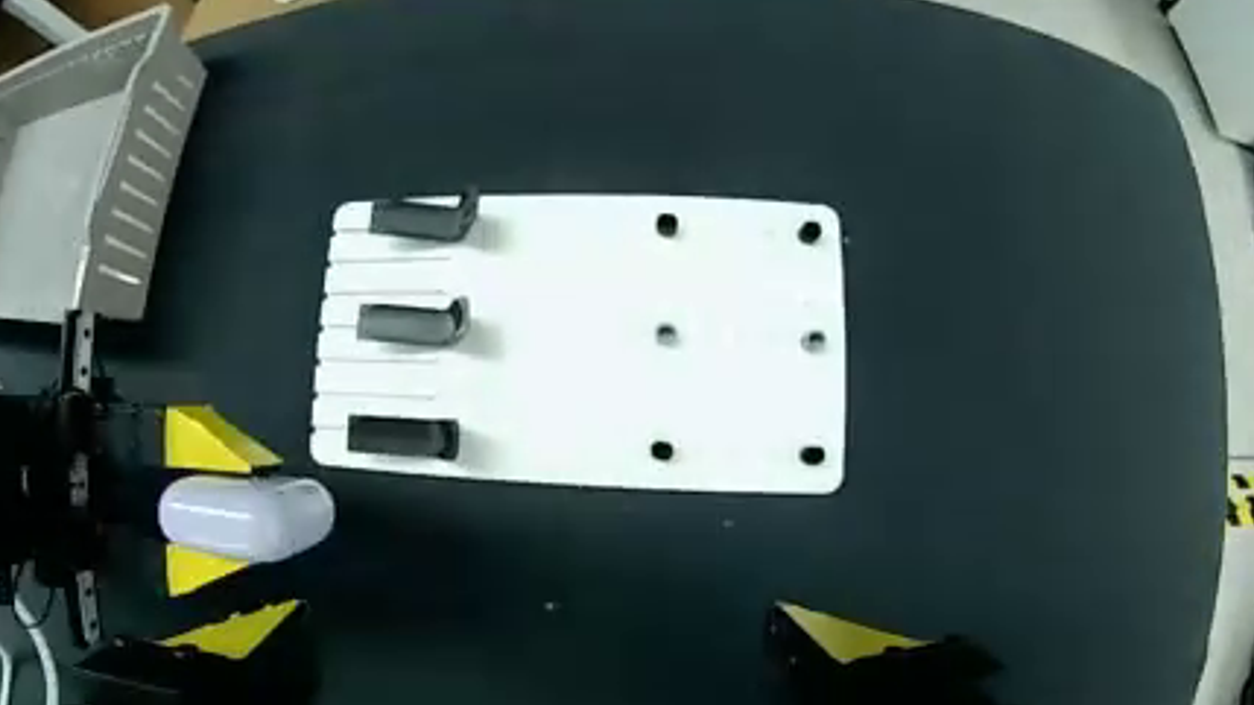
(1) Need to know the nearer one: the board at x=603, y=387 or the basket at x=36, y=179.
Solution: the board
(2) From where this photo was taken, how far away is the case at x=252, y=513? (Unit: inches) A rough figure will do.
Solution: approximately 6 inches
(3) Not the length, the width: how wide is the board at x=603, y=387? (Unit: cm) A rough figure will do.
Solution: approximately 16 centimetres
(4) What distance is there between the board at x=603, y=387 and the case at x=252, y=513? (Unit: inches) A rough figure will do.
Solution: approximately 8 inches
